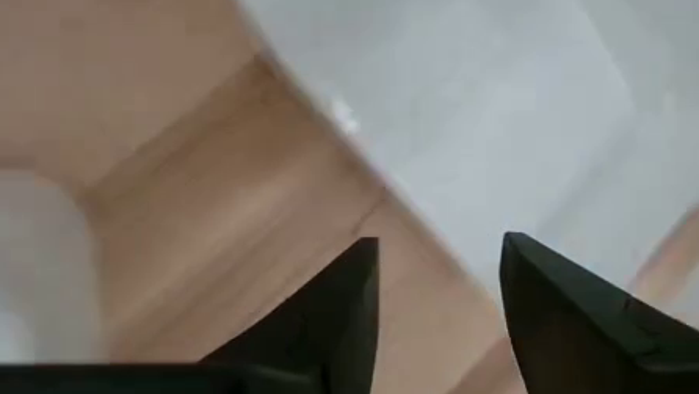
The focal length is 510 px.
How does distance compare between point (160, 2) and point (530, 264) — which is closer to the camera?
point (530, 264)

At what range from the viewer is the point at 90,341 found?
0.629 ft

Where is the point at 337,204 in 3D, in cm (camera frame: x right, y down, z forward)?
(-0.4, 0.3, 21.2)

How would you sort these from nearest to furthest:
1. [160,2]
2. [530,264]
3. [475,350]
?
1. [530,264]
2. [160,2]
3. [475,350]

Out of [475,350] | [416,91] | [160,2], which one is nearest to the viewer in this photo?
[160,2]

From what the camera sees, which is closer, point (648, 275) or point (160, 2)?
point (160, 2)

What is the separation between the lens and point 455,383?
0.251 metres

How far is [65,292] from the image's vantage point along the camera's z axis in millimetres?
186

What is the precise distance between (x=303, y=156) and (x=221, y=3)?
64 mm

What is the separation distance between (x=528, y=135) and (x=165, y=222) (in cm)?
16.5

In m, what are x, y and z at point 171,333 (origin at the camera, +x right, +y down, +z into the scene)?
(-0.067, 0.052, 0.201)

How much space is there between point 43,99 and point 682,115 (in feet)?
0.966

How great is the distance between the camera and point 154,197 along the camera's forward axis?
7.43 inches

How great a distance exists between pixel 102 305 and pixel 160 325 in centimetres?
2.2

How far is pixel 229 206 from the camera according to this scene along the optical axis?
198mm

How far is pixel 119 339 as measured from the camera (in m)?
0.195

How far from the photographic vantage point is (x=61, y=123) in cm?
17.5

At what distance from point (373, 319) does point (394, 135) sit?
0.128 m

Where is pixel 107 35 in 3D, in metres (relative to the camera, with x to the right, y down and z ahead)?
(-0.081, -0.055, 0.173)

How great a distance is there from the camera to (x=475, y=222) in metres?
0.236

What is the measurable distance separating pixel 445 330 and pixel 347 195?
0.280 ft

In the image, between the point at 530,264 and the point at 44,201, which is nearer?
the point at 530,264

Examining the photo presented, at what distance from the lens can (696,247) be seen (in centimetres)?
29.2
